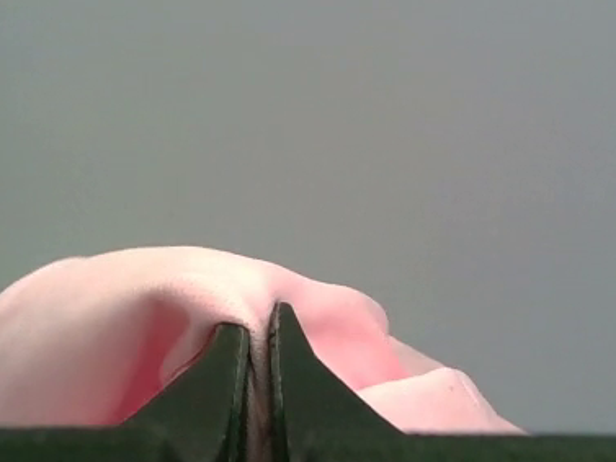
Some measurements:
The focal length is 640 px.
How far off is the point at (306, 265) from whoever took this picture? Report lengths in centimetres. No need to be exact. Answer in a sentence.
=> Measured from the camera, the point at (306, 265) is 55 centimeters away.
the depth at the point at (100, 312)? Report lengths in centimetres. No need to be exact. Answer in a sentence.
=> The depth of the point at (100, 312) is 16 centimeters.
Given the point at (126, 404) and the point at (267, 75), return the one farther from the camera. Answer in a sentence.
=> Comparing the point at (267, 75) and the point at (126, 404), the more distant object is the point at (267, 75).
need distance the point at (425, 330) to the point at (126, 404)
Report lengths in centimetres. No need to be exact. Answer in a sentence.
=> distance from the point at (425, 330) to the point at (126, 404) is roughly 40 centimeters
